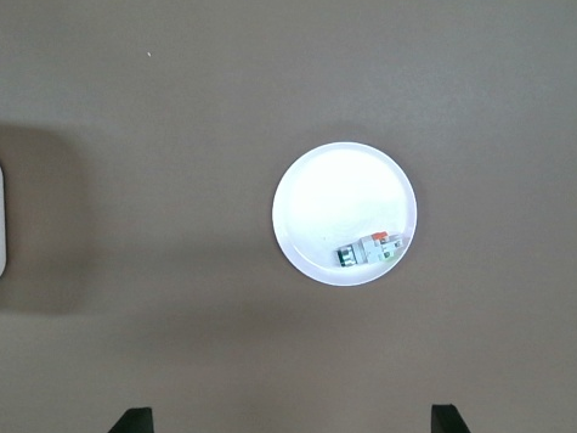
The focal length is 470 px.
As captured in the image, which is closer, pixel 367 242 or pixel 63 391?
pixel 367 242

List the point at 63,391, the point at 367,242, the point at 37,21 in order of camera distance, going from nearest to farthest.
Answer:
the point at 367,242
the point at 37,21
the point at 63,391

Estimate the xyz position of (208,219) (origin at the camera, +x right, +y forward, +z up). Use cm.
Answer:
(-10.5, 63.4, -0.5)

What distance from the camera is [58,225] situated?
2.142ft

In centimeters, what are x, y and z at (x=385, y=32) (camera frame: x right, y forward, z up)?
(12.1, 58.9, 22.8)

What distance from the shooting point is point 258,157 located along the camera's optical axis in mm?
620

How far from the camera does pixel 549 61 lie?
574 mm

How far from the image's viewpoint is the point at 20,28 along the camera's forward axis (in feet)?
2.07

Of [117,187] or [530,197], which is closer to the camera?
[530,197]

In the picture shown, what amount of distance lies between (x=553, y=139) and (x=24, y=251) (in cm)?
71.6

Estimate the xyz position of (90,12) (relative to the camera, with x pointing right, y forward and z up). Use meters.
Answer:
(-0.247, 0.620, 0.254)

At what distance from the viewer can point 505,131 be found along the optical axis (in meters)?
0.59

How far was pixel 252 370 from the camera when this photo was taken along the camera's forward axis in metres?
0.65

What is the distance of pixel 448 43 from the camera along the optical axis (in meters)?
0.58

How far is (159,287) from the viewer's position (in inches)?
25.60

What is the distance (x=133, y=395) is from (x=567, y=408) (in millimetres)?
617

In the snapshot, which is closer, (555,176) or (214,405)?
(555,176)

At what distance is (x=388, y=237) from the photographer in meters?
0.60

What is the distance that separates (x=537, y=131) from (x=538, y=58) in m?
0.09

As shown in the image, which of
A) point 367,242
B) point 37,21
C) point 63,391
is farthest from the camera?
point 63,391

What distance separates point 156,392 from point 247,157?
0.35m

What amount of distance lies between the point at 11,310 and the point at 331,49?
56.0cm

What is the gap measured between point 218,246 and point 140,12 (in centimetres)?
30.9
